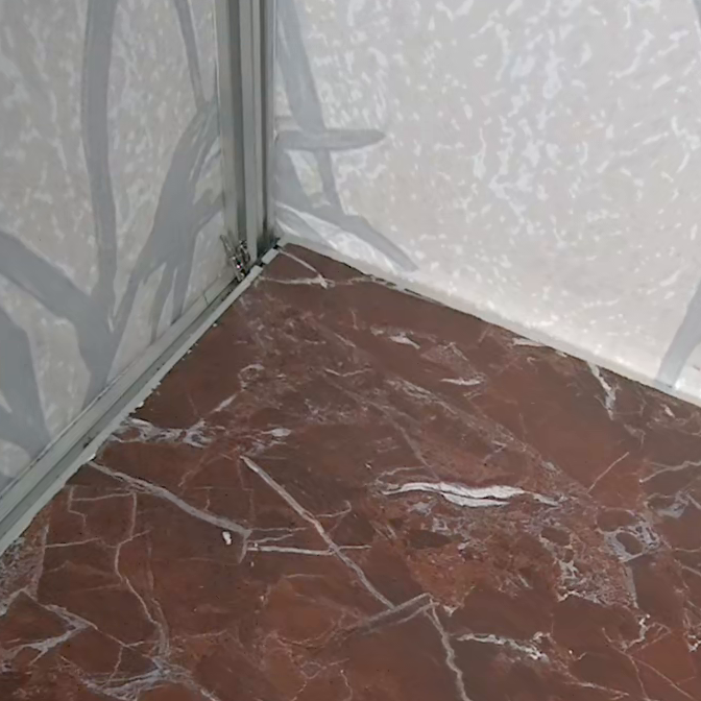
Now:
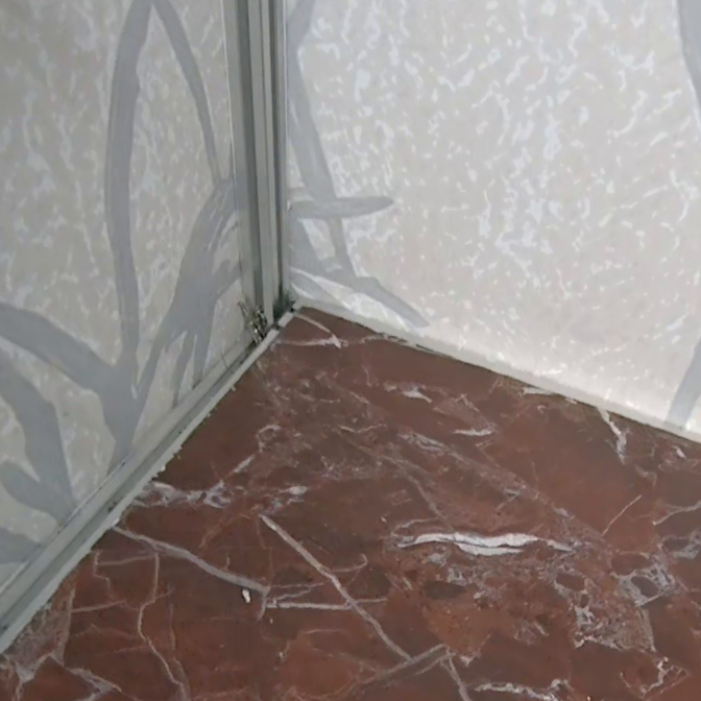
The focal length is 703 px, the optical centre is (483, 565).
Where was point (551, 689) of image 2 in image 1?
[533, 641]
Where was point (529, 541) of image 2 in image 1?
[515, 494]
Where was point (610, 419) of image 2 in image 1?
[600, 375]
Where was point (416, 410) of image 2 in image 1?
[404, 356]
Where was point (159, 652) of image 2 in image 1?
[136, 591]
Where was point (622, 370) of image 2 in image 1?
[613, 325]
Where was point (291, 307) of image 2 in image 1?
[276, 243]
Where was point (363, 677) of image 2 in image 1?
[345, 623]
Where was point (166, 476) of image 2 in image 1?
[144, 412]
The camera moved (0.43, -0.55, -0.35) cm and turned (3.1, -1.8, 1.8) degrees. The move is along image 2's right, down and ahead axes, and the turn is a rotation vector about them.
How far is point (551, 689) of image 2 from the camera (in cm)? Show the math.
In image 1: (533, 641)
Lens distortion: small, but non-square pixels can throw off triangulation
Depth ≈ 42.7 cm
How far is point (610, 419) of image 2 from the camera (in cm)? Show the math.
In image 1: (600, 375)
Lens distortion: small, but non-square pixels can throw off triangulation
Depth ≈ 60.2 cm
